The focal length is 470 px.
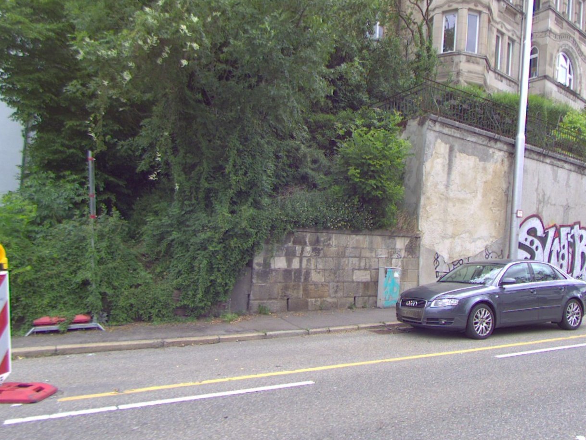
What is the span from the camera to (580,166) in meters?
16.5

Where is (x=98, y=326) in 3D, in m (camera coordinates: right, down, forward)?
(-3.42, 1.80, 8.26)

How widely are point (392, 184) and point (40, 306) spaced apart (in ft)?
25.6

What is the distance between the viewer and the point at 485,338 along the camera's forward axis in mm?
8109

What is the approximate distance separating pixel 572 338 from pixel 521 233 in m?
6.99

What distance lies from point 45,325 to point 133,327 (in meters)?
1.38

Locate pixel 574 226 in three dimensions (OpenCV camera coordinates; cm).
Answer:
(969, 23, 1630)

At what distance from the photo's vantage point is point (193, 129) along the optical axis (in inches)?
459

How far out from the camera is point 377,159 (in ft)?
36.6

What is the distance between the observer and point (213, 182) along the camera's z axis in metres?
10.2

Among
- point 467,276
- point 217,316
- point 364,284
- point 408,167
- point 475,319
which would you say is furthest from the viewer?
point 408,167

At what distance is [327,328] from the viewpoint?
9.06m

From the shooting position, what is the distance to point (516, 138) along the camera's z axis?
46.0 feet

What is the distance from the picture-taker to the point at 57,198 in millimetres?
11620

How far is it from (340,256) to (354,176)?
1.86 m

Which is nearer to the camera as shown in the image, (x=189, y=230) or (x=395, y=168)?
(x=189, y=230)

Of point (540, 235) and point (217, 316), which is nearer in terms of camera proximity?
point (217, 316)

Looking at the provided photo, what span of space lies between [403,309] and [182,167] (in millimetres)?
5756

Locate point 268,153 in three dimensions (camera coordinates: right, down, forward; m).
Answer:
(-0.68, -1.82, 13.55)

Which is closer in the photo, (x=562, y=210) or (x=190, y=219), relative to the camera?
(x=190, y=219)

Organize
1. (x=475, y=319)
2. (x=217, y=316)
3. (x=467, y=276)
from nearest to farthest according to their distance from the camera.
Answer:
(x=475, y=319) < (x=217, y=316) < (x=467, y=276)

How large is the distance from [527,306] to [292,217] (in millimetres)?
5043

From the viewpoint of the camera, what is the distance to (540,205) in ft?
49.6
